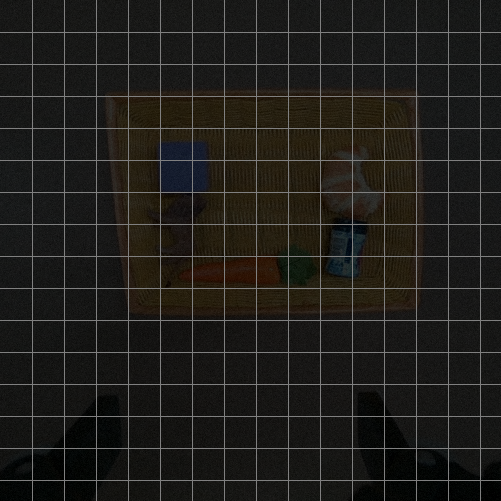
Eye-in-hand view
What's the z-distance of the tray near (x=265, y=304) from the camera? about 54.7 cm
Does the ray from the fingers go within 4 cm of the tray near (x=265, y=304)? nope
